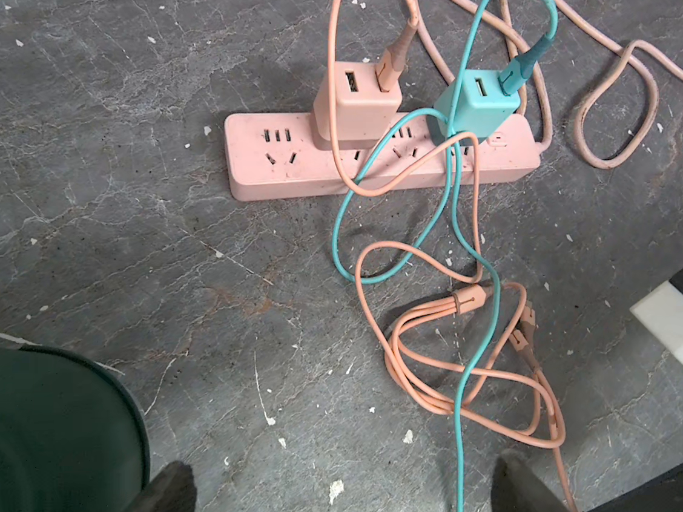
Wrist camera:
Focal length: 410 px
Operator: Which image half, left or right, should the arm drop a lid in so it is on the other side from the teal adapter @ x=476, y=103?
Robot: Left.
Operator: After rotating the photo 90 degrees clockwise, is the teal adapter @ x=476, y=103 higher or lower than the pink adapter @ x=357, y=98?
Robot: Lower.
